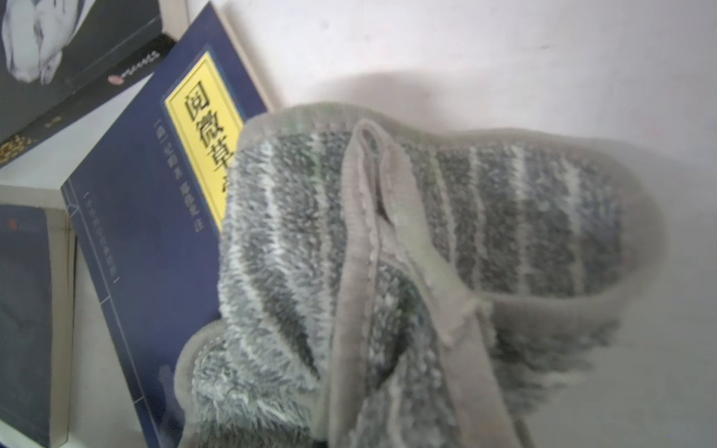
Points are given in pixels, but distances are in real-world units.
Distance (pixel column 299, row 444, pixel column 344, row 122):
9 cm
pixel column 299, row 444 z distance from camera:
9 cm
pixel column 112, row 59 vs pixel column 688, row 253 depth delta:
6 cm
nearer the camera, pixel column 247, row 285 or pixel column 33, row 308:
Pixel column 247, row 285
